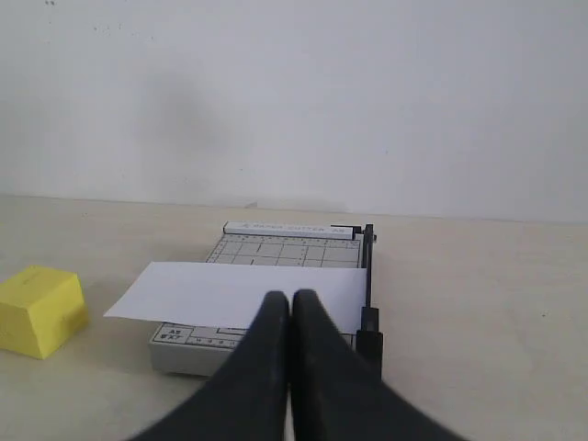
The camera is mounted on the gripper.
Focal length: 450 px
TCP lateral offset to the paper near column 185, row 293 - left by 10.5 centimeters
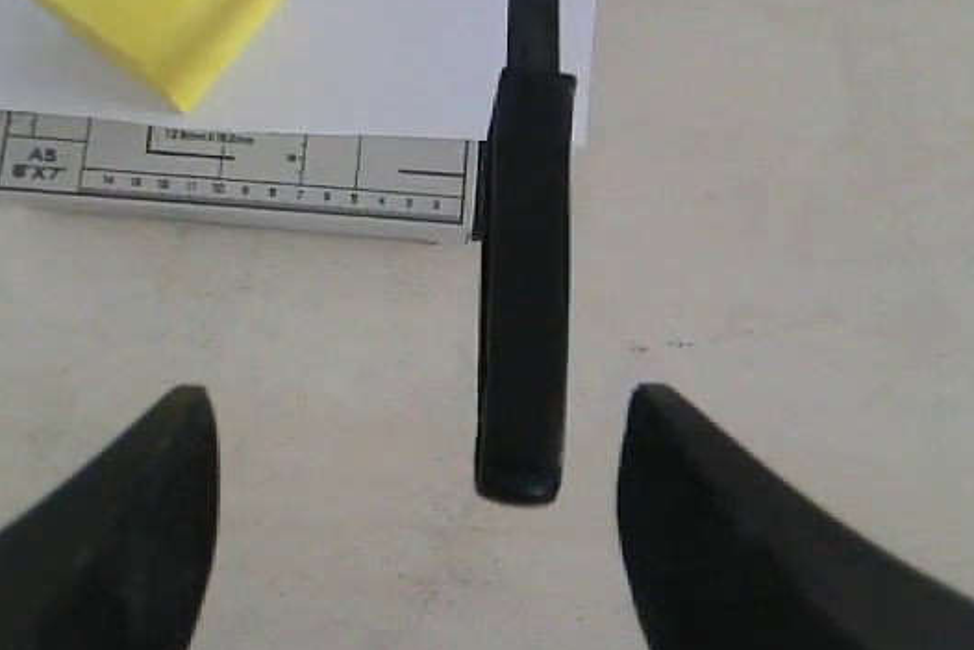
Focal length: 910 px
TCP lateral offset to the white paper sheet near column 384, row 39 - left by 1.2 centimeters
